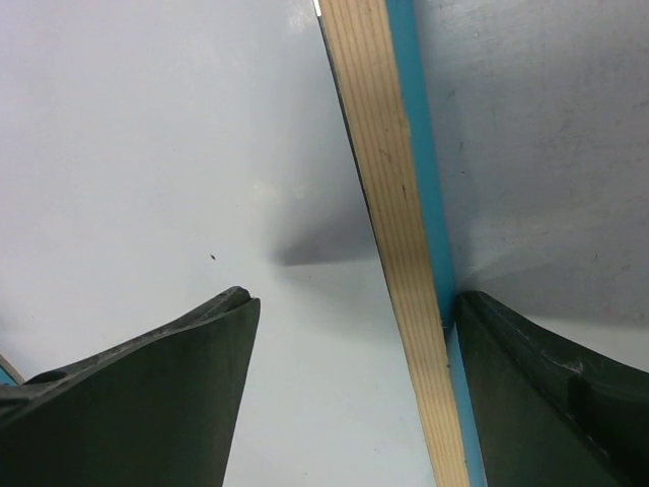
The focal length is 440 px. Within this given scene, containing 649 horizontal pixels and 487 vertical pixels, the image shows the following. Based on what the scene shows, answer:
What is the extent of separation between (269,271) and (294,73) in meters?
0.078

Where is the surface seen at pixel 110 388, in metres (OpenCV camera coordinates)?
(-0.034, 0.023, 0.073)

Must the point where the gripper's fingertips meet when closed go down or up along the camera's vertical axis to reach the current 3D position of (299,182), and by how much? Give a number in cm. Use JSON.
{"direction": "up", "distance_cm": 3.8}

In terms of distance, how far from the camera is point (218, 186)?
0.159 m

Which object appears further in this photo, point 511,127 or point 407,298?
point 407,298

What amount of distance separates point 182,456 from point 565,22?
4.92 inches

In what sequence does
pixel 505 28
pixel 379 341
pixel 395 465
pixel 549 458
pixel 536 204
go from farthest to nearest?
pixel 395 465
pixel 379 341
pixel 536 204
pixel 505 28
pixel 549 458

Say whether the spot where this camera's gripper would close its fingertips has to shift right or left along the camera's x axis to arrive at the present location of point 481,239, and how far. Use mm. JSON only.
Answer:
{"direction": "right", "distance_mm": 38}

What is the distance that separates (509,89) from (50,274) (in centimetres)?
23.6

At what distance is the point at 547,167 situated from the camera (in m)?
0.111

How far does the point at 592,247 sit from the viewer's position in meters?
0.118

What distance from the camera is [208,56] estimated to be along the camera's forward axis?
132 mm

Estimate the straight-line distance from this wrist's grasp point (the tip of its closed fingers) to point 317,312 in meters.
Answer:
0.033

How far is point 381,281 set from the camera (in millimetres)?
156

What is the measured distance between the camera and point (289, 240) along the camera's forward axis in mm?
161

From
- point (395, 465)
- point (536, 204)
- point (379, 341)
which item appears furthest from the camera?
point (395, 465)

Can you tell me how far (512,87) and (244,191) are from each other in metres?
0.092

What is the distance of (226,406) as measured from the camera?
123 mm

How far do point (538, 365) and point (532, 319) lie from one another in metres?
0.065

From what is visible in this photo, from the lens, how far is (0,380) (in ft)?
1.081

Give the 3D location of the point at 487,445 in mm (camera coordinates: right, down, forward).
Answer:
(43, 53, 112)

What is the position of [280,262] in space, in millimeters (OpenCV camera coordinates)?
(-16, 7, 169)

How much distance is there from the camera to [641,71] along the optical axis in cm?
9.1

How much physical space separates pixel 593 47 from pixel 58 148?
185 mm

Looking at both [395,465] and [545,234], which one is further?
[395,465]

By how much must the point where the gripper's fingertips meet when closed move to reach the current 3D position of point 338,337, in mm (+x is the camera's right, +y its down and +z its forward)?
(-4, 21, 32)

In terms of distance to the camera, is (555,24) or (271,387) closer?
(555,24)
